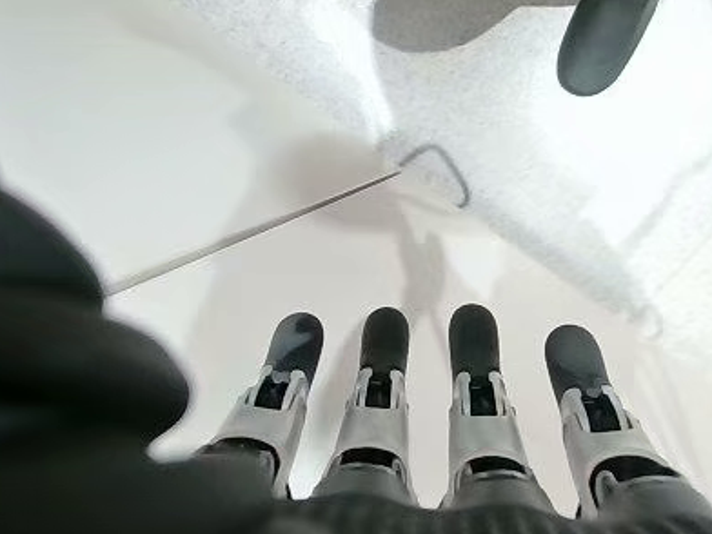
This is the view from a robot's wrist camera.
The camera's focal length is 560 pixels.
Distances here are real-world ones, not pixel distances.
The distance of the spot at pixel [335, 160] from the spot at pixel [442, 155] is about 21.9cm.
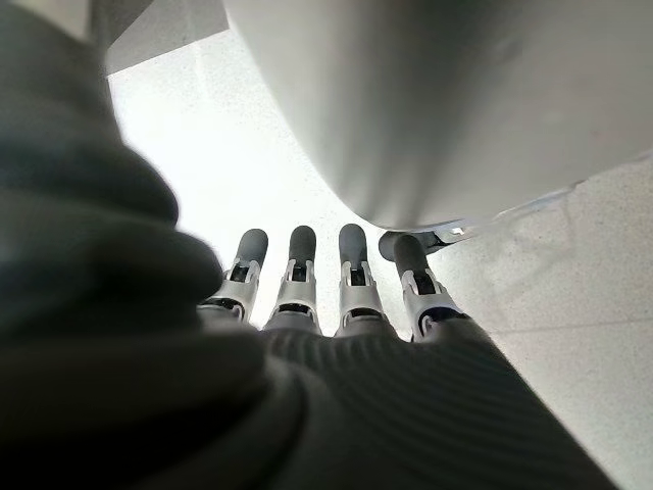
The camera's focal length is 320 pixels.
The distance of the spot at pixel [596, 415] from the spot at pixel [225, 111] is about 84.1cm.
